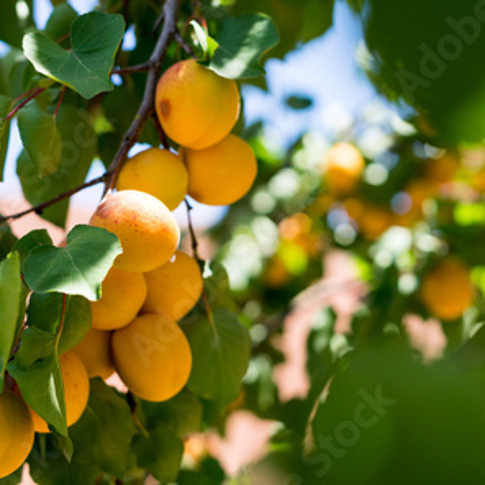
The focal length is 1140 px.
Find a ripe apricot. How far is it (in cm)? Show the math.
Pixel: (197, 105)
Endpoints: (167, 69), (225, 135)
Span in the image = sqrt((225 - 167)^2 + (135 - 69)^2) = 88 px
Actual span: about 4.7 cm
Depth = focal length * actual span / span in the image = 1140 * 4.7 / 88 = 60.9 cm
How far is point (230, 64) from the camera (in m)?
0.624
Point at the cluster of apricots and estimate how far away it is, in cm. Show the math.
Pixel: (131, 274)
Endpoints: (0, 477), (236, 87)
Span in the image = sqrt((236 - 0)^2 + (477 - 87)^2) = 456 px
Actual span: about 24.4 cm
Depth = focal length * actual span / span in the image = 1140 * 24.4 / 456 = 61.0 cm
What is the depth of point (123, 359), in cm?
61.0
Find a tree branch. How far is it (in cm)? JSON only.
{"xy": [49, 200], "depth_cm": 63.8}
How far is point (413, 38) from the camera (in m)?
0.301
